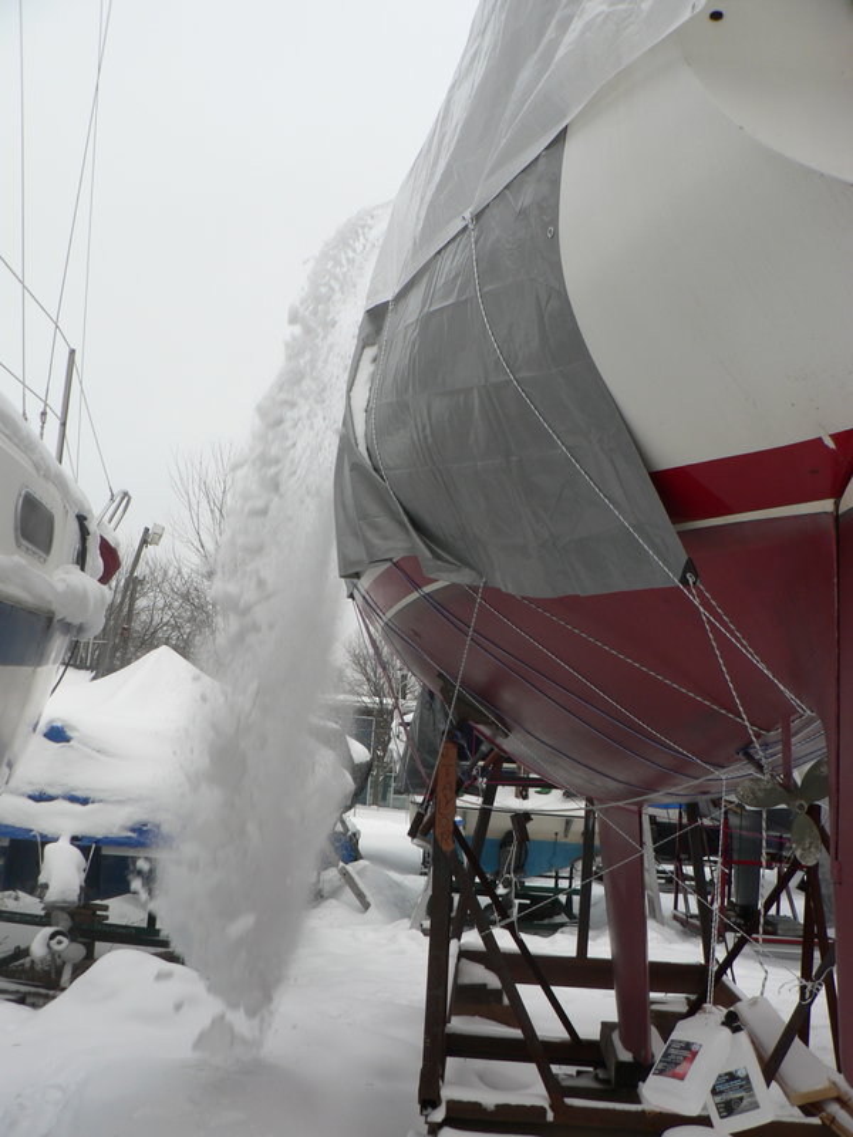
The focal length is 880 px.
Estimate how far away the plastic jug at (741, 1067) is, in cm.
216.4
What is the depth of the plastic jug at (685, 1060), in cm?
220.7
